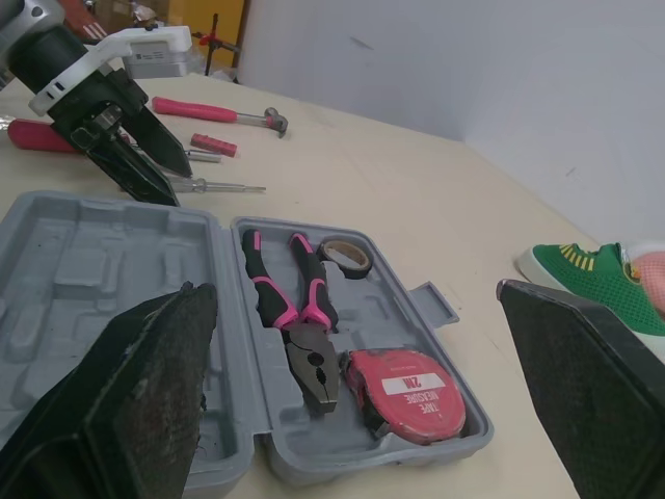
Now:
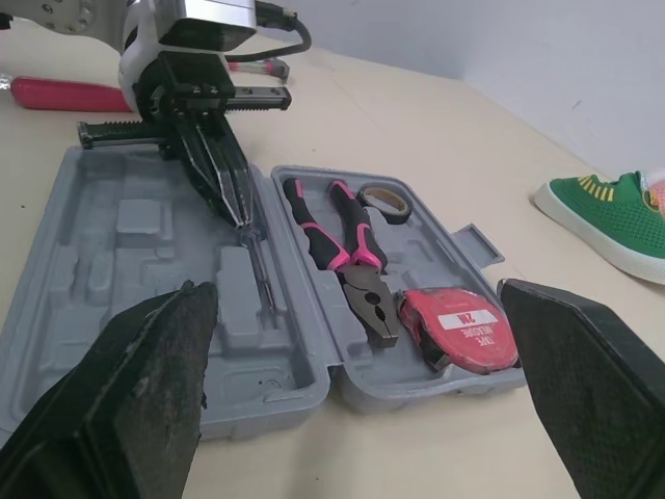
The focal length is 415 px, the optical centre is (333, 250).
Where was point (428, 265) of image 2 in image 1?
[382, 323]
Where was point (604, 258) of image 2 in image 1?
hidden
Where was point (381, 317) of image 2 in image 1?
[322, 380]
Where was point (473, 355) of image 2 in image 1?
[414, 423]
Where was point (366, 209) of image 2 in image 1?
[323, 263]
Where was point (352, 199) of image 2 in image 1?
[310, 252]
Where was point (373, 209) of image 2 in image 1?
[331, 263]
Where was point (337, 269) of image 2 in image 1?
[283, 327]
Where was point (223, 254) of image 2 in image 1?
hidden
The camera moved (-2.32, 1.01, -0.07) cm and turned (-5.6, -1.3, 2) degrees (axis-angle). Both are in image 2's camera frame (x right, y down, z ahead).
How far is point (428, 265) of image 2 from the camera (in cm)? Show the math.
Match in image 1: (382, 323)
Lens distortion: small
Without the rotation = (382, 323) rotated by (5.6, 1.3, -2) degrees = (393, 280)
Shift in x = 393 - 428 = -35 px
Pixels from centre = 393 - 333 = 60 px
Depth = (focal length * move right - pixels from centre * move ahead) / shift = (415 * (-2.32) - 60 * (-0.07)) / (-35) = (-962.8 - (-4.2)) / (-35) = -958.6 / (-35) = 27.4 cm
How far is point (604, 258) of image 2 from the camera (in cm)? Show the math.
Match in image 1: hidden, so can't triangulate
Estimated depth: about 39.2 cm
